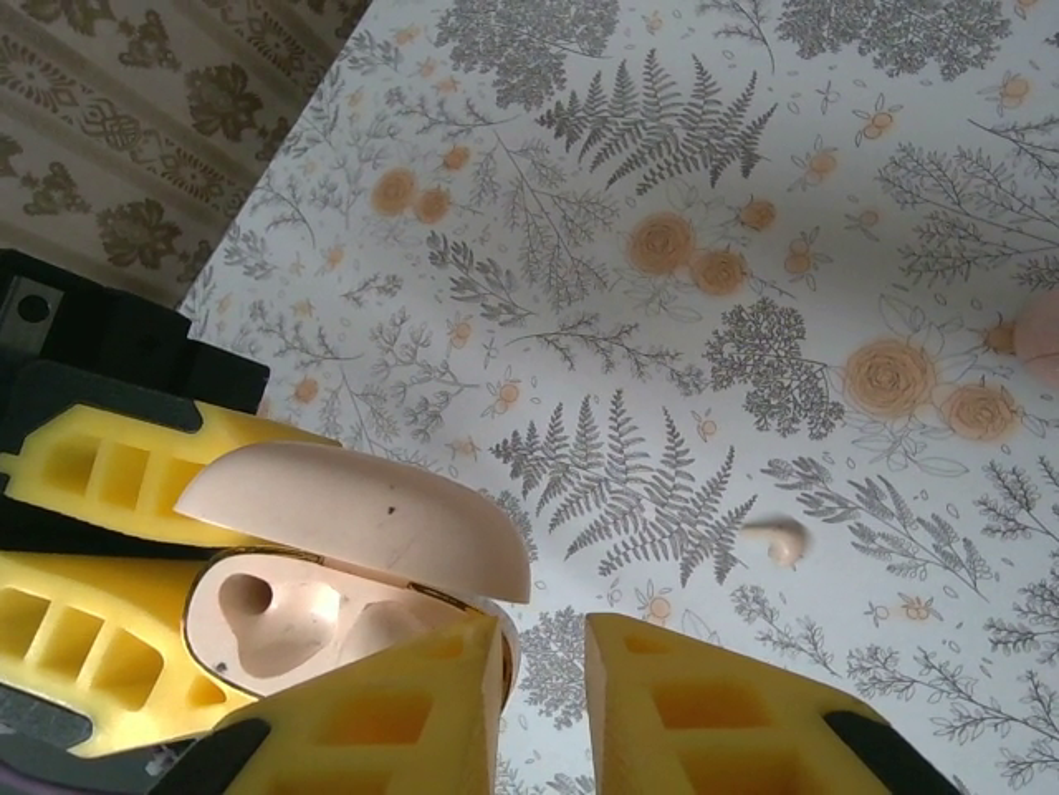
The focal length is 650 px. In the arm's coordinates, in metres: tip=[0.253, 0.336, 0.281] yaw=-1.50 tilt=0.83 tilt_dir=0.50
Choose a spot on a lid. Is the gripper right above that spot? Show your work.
Lid: at (376, 514)
Spot straight below the gripper: (753, 605)
Offset right in the picture ≈ -0.015 m
Offset up in the picture ≈ 0.017 m
Picture right, in the arm's axes = (cos(yaw), sin(yaw)) = (cos(-1.50), sin(-1.50)) = (0.071, -0.997)
Picture up, in the arm's axes = (-sin(yaw), cos(yaw)) = (0.997, 0.071)
Move = offset right * picture right + offset up * picture up = -0.015 * (0.071, -0.997) + 0.017 * (0.997, 0.071) = (0.016, 0.016) m
Goal = tip + move = (0.253, 0.336) + (0.016, 0.016) = (0.269, 0.352) m
Length of the move = sqrt(0.016^2 + 0.016^2) = 0.023 m
Lined up (within 0.02 m)? 0.023 >= 0.02, so no
